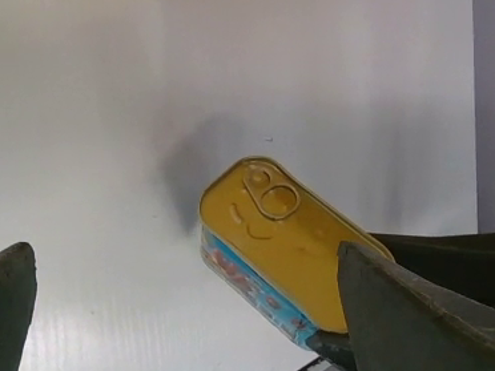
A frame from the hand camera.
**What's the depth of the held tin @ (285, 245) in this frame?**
24.3 centimeters

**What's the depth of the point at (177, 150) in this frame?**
29.8 centimeters

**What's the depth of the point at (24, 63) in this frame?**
22.4 centimeters

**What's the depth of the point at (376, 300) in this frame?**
11.9 centimeters

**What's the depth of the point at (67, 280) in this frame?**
24.2 centimeters

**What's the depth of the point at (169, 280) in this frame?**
29.5 centimeters

